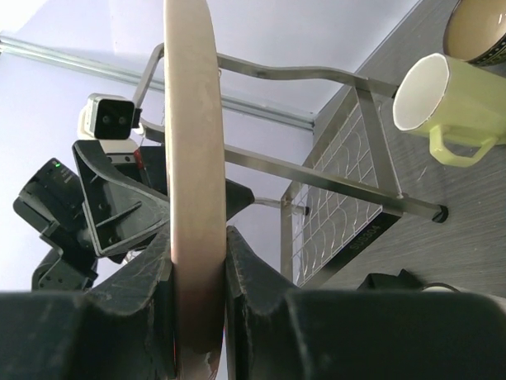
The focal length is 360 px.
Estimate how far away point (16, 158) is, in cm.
91.7
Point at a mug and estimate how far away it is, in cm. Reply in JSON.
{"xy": [462, 106], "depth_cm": 33.7}
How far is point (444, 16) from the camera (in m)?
0.536
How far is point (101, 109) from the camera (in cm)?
34.5
